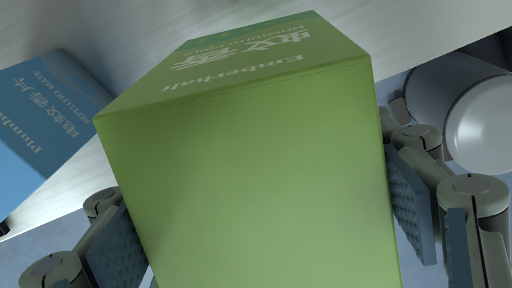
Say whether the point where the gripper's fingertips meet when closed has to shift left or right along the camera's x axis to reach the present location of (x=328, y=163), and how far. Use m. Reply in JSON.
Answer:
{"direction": "right", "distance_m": 0.019}

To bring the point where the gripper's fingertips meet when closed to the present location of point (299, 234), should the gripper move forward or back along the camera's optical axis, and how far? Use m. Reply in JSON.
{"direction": "back", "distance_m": 0.031}

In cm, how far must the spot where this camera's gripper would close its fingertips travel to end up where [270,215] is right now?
3.5

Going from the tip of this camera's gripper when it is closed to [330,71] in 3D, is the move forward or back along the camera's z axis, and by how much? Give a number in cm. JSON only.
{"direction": "back", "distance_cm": 5.1}

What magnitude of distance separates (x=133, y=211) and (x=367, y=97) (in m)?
0.081

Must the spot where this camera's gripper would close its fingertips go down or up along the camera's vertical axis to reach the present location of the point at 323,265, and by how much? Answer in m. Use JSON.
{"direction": "down", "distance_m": 0.029}

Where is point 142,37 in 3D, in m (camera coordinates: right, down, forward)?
(-0.107, -0.101, 0.402)

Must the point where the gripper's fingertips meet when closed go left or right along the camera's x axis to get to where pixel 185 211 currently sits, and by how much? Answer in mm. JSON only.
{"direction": "left", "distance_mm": 25}

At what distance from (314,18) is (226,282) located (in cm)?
14.0

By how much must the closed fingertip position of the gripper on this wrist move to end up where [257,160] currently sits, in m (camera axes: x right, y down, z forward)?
(-0.002, -0.007, -0.040)

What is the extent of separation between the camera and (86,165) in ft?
1.489

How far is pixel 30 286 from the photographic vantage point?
110mm

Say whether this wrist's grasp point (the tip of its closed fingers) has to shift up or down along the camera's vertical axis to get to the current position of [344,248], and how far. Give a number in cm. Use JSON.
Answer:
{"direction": "down", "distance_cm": 2.3}

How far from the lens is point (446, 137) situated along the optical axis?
101.5 centimetres

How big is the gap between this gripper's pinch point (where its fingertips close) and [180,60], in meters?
0.067

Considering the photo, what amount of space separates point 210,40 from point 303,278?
0.483ft

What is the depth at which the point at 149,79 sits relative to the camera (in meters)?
0.165

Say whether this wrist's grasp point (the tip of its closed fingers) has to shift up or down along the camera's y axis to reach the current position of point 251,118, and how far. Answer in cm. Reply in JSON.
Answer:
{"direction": "up", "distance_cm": 1.9}

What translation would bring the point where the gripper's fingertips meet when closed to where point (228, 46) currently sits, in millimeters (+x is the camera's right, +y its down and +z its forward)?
(-15, -58, 29)

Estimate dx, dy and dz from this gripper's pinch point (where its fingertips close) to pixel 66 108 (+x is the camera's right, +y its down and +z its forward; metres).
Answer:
(-0.158, -0.041, 0.179)
